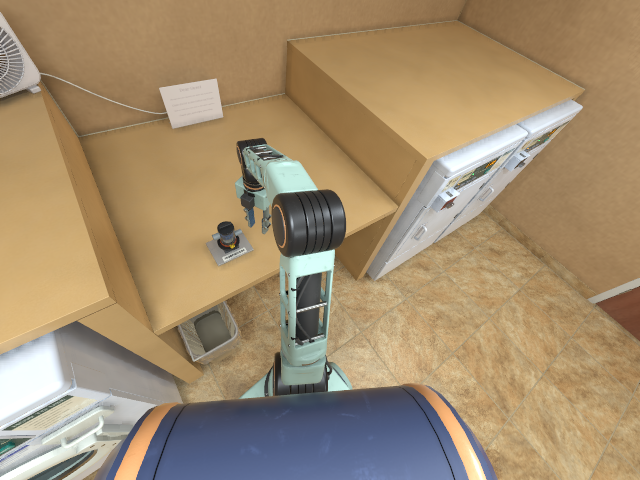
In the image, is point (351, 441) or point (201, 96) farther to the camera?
point (201, 96)

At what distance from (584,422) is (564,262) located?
3.943 feet

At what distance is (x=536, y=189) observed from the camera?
2.30 meters

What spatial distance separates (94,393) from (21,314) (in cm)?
26.6

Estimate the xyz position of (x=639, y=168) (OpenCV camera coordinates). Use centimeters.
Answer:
(205.5, -46.0, 177.8)

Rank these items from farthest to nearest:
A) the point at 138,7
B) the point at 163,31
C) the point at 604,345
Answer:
the point at 604,345 > the point at 163,31 > the point at 138,7

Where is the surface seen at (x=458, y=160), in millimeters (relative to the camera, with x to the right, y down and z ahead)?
(621, -356, 1239)

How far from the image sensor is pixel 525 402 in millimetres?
1785

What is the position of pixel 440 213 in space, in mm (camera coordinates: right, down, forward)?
(729, -160, 1673)

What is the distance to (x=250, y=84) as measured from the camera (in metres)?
1.65

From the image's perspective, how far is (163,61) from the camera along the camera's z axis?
131.8 centimetres

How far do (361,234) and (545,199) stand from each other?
1.69m

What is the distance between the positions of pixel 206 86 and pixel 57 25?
21.90 inches

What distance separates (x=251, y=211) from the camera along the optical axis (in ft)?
2.82

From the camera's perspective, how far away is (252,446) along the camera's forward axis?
0.452 ft

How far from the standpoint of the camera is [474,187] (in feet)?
5.54

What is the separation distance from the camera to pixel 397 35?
6.172 ft

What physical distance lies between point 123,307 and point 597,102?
278.9cm

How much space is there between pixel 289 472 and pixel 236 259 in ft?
3.35

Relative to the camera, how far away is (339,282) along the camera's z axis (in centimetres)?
207.1

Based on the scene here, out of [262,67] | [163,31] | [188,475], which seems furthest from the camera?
[262,67]

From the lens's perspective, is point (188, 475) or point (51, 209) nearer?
point (188, 475)

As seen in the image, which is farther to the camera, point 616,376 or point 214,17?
point 616,376
